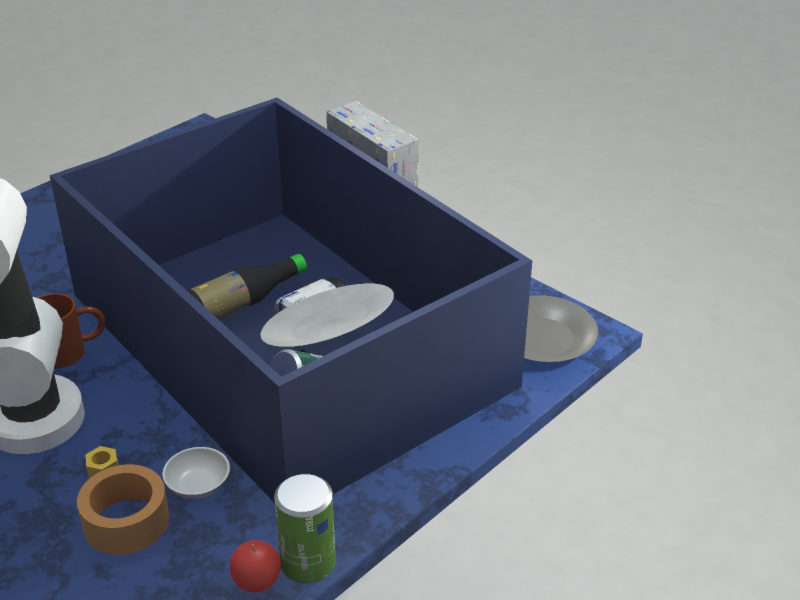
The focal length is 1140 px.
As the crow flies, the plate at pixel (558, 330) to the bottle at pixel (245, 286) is 0.48 m.
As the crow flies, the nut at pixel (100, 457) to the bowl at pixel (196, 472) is 0.13 m.
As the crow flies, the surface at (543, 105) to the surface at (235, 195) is 2.45 m.
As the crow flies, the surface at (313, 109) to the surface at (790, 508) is 2.28 m.
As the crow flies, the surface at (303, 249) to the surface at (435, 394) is 0.50 m.
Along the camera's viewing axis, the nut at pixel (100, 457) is 1.50 m out.
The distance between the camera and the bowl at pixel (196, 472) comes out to 1.49 m.
